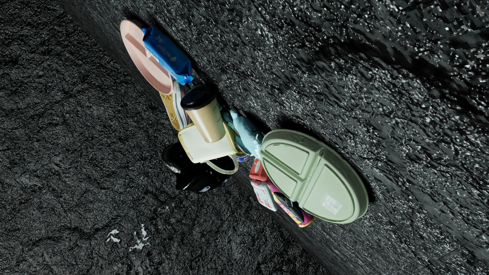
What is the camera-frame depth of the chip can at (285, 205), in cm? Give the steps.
Opposite edges: (266, 183), (312, 221)
Actual span across the line of sight ≈ 19.2 cm
Span in the image = √((312 - 266)² + (221 - 183)²) = 60 px
Focal length ≈ 350 px
Distance = focal length × actual span / span in the image = 350 × 19.2 / 60 = 112.0 cm
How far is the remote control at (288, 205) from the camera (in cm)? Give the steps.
Opposite edges: (273, 192), (304, 222)
Actual span across the line of sight ≈ 10.8 cm
Span in the image = √((304 - 273)² + (222 - 192)²) = 43 px
Distance = focal length × actual span / span in the image = 350 × 10.8 / 43 = 87.9 cm
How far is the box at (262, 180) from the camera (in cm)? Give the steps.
Opposite edges: (254, 158), (270, 210)
Actual span across the line of sight ≈ 15.2 cm
Span in the image = √((270 - 254)² + (210 - 158)²) = 54 px
Distance = focal length × actual span / span in the image = 350 × 15.2 / 54 = 98.5 cm
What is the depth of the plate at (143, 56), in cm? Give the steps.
Opposite edges: (124, 19), (165, 94)
Actual span across the line of sight ≈ 23.8 cm
Span in the image = √((165 - 124)² + (94 - 19)²) = 85 px
Distance = focal length × actual span / span in the image = 350 × 23.8 / 85 = 98.0 cm
